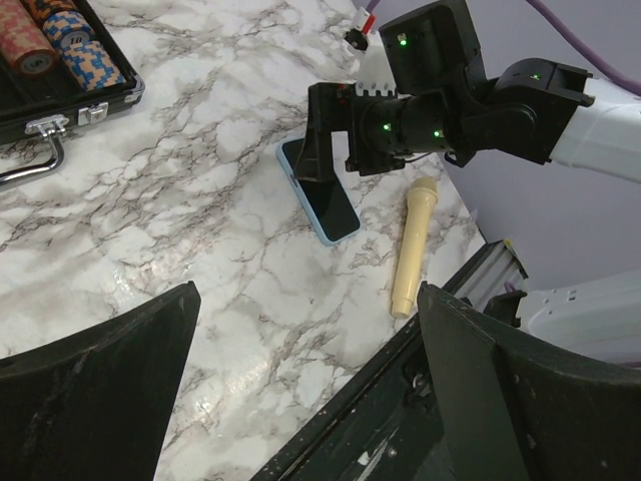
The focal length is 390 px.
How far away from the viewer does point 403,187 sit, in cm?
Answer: 64.9 centimeters
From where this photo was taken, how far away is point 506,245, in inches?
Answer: 30.8 inches
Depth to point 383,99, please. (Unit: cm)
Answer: 42.1 centimeters
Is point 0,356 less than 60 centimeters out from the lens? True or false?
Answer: True
